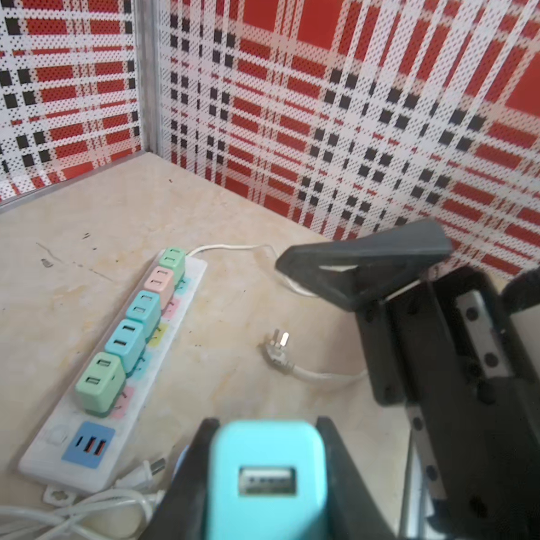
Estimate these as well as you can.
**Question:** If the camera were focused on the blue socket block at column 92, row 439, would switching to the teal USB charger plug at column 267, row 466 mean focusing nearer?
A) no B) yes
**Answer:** B) yes

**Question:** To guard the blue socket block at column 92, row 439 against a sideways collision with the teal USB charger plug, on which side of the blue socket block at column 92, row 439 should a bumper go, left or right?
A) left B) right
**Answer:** B) right

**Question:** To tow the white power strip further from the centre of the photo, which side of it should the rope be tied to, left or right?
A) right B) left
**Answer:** B) left

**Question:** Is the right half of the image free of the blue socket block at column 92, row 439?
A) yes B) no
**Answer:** A) yes

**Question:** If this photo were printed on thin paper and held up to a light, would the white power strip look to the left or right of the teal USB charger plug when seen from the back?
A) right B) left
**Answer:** A) right

